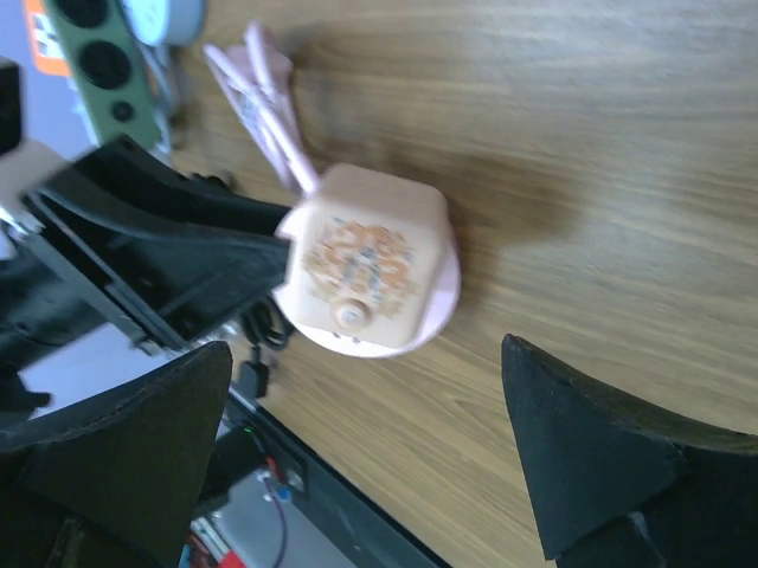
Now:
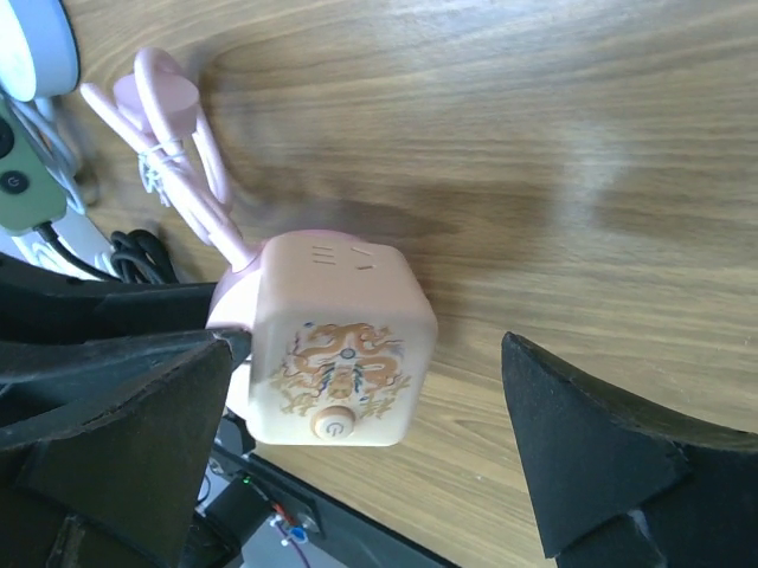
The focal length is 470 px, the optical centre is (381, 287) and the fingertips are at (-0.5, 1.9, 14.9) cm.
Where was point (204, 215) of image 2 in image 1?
[286, 145]
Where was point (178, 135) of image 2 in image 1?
[275, 83]
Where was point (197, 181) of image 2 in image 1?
[285, 119]
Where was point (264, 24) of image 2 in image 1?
[369, 21]
